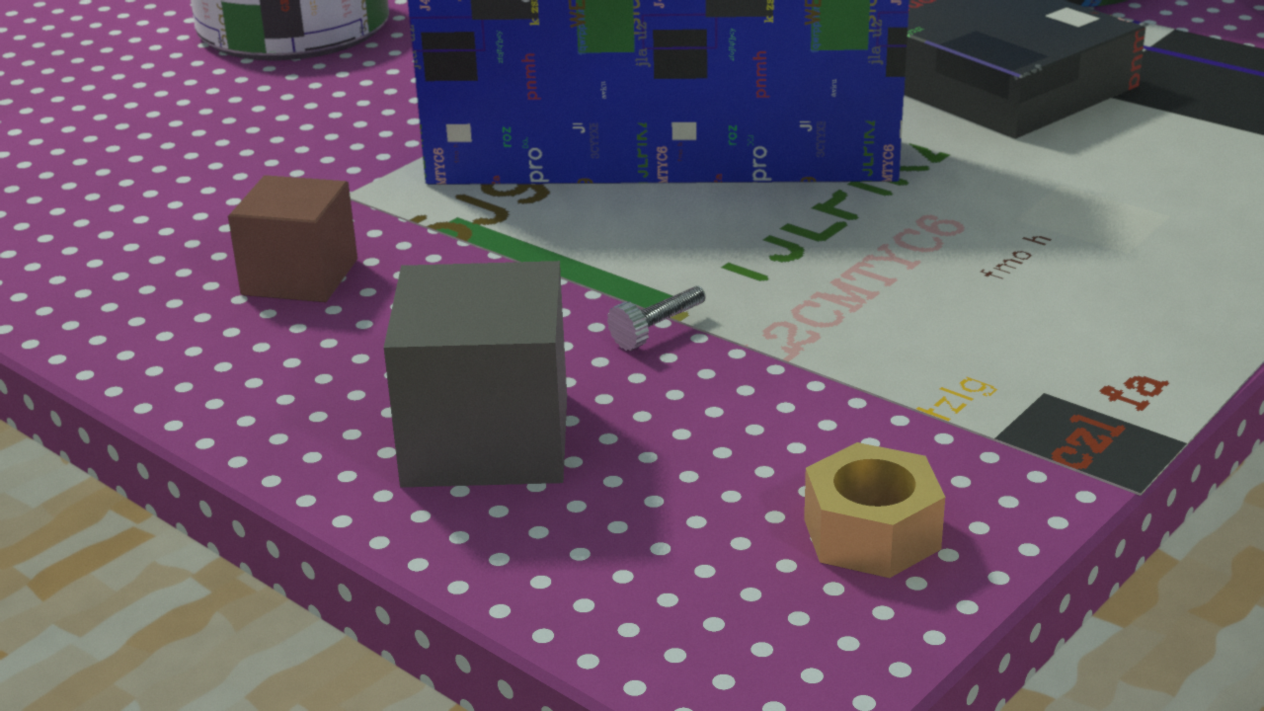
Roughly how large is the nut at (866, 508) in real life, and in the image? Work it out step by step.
Physical span: about 3.5 cm
Edges: (805, 504), (943, 515)
Apparent span = sqrt((943 - 805)^2 + (515 - 504)^2) = 138 px
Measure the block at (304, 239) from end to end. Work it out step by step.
Physical span: about 4.3 cm
Edges: (231, 234), (356, 243)
Apparent span = sqrt((356 - 231)^2 + (243 - 234)^2) = 125 px
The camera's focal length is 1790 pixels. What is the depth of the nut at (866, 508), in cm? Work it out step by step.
Depth = focal length * physical span / apparent span = 1790 * 3.5 / 138 = 45.4 cm
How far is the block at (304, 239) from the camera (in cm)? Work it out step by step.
Depth = focal length * physical span / apparent span = 1790 * 4.3 / 125 = 61.6 cm
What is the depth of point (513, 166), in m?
0.65
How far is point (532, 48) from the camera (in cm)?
62.3
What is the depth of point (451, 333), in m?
0.47
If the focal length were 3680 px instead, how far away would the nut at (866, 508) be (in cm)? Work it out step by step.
Depth = focal length * physical span / apparent span = 3680 * 3.5 / 138 = 93.3 cm
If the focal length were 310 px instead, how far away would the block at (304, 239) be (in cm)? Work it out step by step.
Depth = focal length * physical span / apparent span = 310 * 4.3 / 125 = 10.7 cm
